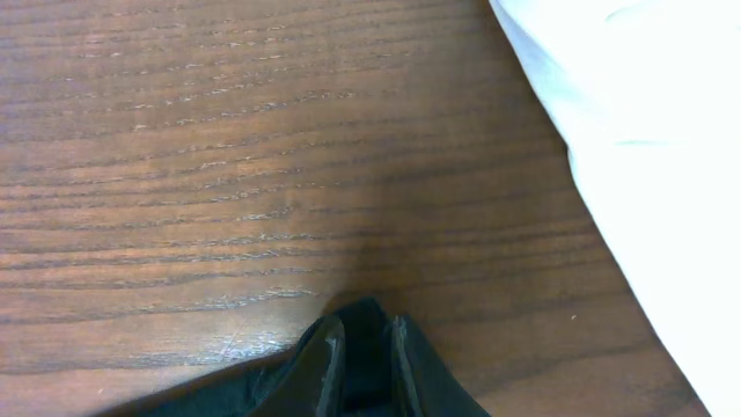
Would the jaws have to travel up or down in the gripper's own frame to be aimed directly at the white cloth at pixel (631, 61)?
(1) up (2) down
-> (1)
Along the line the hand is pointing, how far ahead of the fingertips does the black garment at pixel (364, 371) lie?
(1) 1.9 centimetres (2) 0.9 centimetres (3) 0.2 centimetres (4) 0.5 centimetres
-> (1)
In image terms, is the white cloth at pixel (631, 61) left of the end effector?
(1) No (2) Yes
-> (1)
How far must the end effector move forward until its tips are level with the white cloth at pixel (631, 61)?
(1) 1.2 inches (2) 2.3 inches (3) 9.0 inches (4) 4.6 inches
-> (2)
